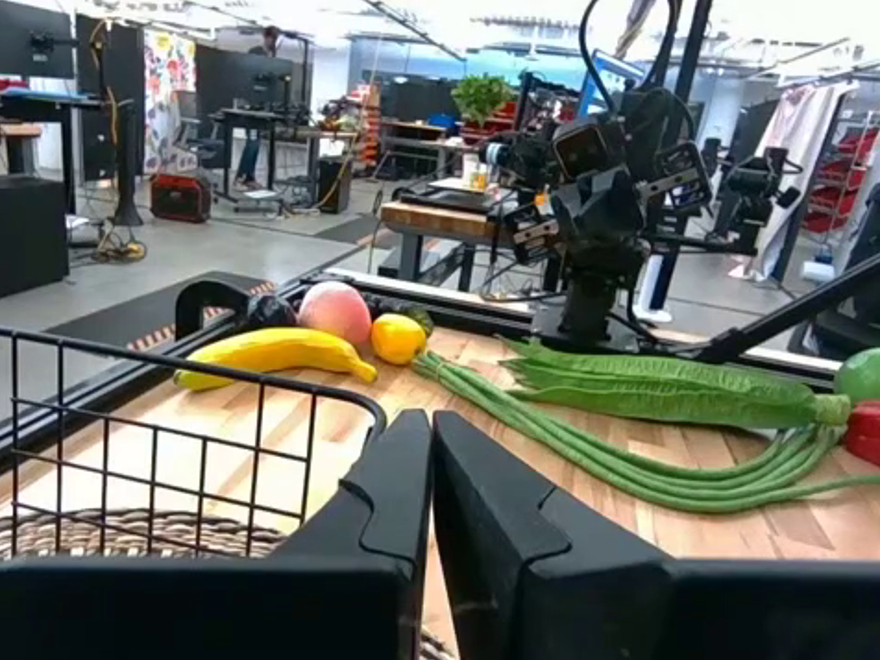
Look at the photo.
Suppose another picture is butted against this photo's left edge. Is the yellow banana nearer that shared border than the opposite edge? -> Yes.
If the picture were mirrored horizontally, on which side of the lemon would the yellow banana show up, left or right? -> Right.
